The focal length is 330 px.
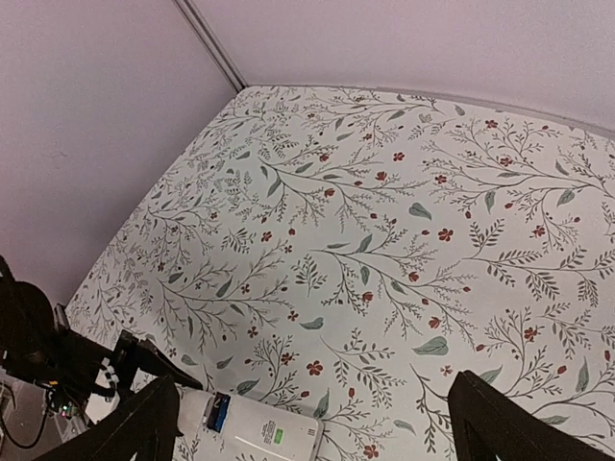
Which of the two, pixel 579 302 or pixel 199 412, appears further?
pixel 199 412

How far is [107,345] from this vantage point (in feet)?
1.528

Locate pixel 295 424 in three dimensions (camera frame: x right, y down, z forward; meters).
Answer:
(-0.013, 0.185, 0.274)

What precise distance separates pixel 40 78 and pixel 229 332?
0.621 meters

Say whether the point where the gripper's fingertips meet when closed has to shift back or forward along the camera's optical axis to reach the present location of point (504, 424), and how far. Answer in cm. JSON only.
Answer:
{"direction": "back", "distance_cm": 3.3}

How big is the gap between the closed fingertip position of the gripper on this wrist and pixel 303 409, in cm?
24.1

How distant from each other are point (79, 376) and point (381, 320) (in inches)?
11.93

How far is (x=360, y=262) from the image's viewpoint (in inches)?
14.45

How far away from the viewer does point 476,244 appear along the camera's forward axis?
1.046ft

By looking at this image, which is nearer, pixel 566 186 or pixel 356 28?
pixel 566 186

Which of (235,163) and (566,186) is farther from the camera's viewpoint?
(235,163)

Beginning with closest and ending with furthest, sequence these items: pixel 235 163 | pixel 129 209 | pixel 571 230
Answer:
1. pixel 571 230
2. pixel 235 163
3. pixel 129 209

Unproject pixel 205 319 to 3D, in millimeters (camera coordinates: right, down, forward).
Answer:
(-139, 120, 413)

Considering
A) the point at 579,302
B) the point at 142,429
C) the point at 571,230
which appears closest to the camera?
the point at 142,429

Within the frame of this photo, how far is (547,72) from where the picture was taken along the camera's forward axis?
325 mm

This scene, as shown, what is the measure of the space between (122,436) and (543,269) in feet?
1.151

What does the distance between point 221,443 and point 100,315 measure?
37.2 cm

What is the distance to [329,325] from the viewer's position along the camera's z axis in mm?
340

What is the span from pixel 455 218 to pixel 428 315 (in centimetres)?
11.7

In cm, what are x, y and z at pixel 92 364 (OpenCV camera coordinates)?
(-20.2, 12.6, 24.2)

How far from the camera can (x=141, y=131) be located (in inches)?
26.40

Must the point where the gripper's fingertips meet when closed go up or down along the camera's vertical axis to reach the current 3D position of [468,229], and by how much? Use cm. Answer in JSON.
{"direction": "up", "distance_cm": 5.3}

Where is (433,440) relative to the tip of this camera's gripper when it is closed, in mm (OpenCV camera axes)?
(108, 132, 140)

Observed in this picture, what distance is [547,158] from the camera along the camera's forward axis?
32.9 cm

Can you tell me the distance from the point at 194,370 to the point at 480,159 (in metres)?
0.451

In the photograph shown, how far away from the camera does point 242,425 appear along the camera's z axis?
11.62 inches

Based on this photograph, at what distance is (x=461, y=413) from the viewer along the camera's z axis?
83 mm
